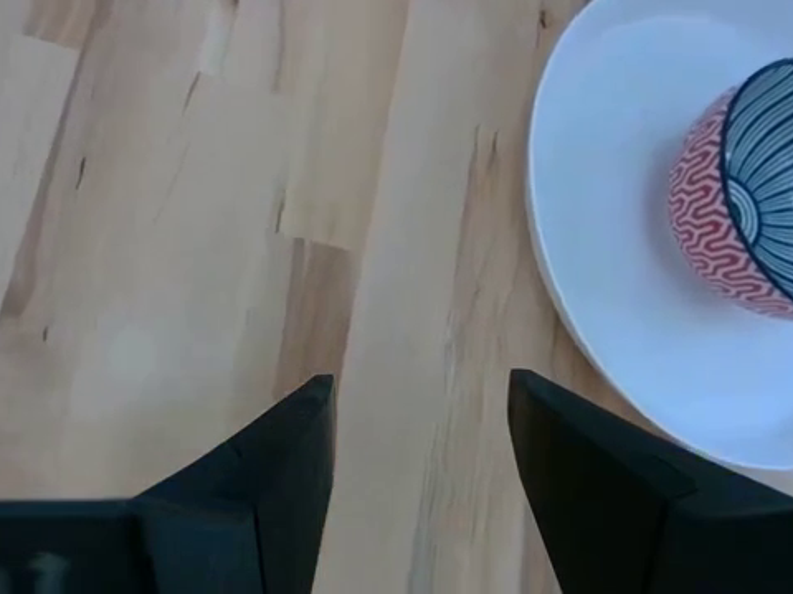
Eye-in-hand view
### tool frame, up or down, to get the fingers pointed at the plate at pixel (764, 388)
down

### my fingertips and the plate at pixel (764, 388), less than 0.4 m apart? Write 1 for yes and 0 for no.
1

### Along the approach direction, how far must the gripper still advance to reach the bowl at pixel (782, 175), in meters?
0.190 m

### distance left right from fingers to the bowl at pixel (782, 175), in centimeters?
right: 20.7 cm

